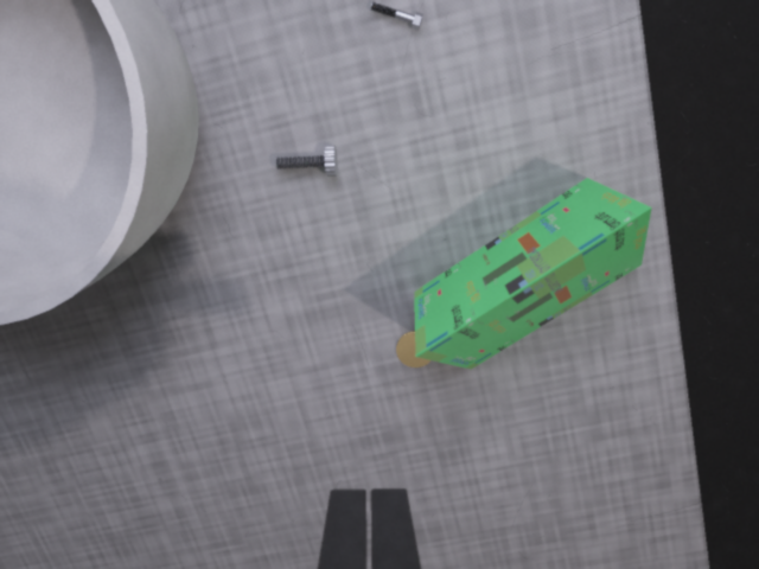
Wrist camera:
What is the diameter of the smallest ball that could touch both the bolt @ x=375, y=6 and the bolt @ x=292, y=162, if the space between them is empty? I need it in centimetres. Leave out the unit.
6
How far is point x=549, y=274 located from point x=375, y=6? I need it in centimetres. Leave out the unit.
14
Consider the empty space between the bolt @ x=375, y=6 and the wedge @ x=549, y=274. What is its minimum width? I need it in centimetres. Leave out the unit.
10
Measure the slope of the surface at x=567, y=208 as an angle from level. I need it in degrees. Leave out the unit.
90
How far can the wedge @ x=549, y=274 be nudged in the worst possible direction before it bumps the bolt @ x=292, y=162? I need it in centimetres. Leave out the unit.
7
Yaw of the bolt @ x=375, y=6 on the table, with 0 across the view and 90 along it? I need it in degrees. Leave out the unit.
17
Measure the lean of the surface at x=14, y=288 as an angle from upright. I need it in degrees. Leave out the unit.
3
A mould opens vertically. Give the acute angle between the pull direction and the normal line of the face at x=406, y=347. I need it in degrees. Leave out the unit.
0
